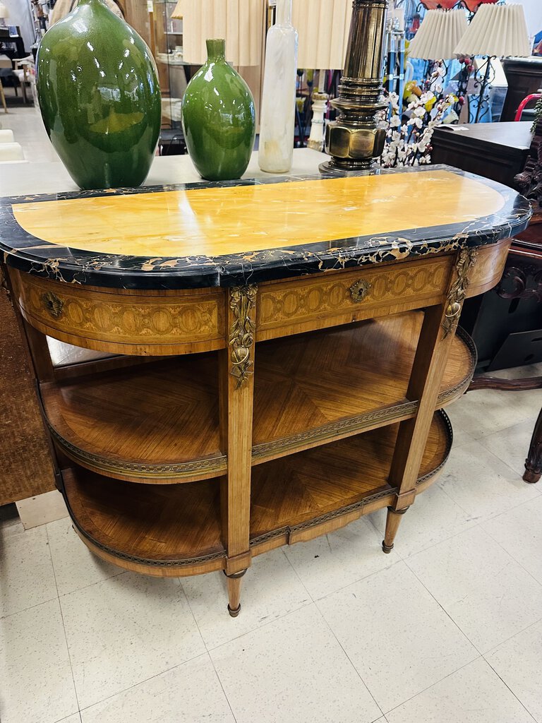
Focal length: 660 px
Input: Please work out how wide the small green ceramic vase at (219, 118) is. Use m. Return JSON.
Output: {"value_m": 0.21}
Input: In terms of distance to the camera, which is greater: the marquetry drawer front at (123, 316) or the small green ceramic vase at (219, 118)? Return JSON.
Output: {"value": "small green ceramic vase"}
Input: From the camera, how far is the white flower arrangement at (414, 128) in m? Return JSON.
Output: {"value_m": 2.97}
